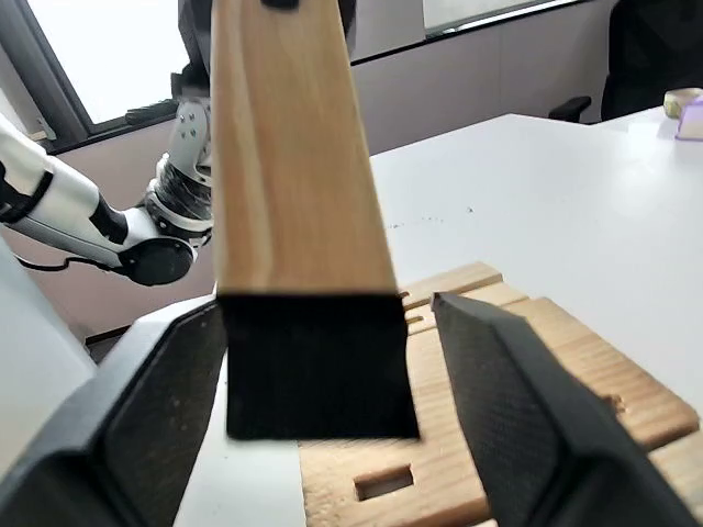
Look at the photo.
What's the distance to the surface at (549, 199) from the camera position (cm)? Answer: About 45.4cm
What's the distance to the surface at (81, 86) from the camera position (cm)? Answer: About 115.4cm
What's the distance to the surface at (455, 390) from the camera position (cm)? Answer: About 8.8cm
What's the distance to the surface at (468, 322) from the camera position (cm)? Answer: About 7.8cm
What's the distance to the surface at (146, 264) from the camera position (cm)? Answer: About 37.8cm
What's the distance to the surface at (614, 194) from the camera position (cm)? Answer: About 42.3cm
